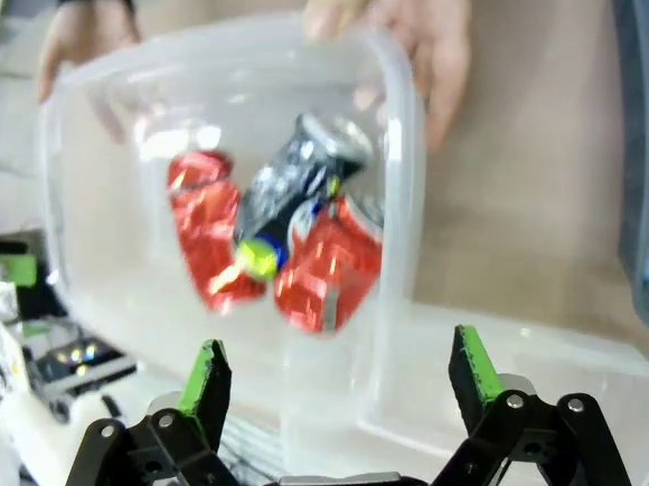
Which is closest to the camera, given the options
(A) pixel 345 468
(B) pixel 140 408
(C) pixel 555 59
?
(C) pixel 555 59

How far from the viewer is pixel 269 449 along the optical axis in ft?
2.305

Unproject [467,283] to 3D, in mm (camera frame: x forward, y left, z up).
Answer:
(347, -128, -36)

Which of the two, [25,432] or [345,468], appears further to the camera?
[25,432]

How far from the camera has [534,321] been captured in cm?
31.9

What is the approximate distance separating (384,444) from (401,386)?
8.2 centimetres

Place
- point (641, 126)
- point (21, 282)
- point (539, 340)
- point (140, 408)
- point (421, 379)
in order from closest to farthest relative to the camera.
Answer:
point (641, 126), point (539, 340), point (421, 379), point (140, 408), point (21, 282)

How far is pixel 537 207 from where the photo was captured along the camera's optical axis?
1.006 feet

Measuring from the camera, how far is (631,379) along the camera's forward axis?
274mm

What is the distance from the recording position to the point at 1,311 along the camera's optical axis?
1347 millimetres

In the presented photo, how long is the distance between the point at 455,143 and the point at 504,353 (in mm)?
194

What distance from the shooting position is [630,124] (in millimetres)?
243

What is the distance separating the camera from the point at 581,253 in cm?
29.2

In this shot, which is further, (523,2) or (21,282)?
(21,282)

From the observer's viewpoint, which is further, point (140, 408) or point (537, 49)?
point (140, 408)

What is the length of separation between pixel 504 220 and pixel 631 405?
0.217 metres

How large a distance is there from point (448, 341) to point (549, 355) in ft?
0.322

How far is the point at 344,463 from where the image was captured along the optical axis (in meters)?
0.446

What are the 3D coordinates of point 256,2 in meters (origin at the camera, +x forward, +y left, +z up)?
(0.417, 0.080, 0.284)

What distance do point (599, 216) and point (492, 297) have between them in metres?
0.119

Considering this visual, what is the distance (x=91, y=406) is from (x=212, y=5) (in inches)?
27.76

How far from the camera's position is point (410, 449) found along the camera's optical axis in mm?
397

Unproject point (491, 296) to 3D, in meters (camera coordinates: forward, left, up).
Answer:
(0.336, -0.148, -0.047)
